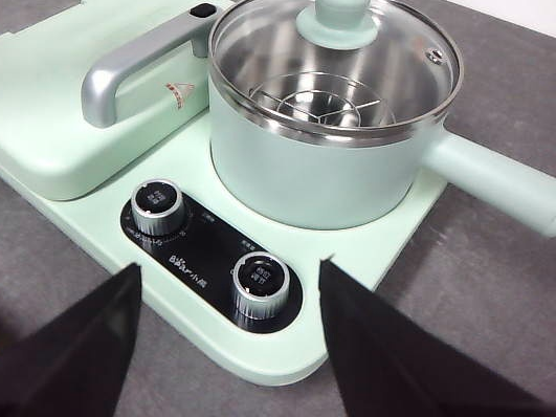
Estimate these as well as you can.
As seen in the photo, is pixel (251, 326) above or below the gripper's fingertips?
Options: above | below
below

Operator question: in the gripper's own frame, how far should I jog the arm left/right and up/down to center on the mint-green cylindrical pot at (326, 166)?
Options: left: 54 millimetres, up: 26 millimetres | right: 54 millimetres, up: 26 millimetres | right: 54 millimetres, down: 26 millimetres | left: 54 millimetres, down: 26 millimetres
right: 54 millimetres, down: 26 millimetres

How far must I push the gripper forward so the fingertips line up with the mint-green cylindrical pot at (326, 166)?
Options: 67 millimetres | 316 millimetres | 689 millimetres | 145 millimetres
145 millimetres

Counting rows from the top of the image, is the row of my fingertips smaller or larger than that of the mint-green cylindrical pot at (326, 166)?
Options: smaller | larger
larger

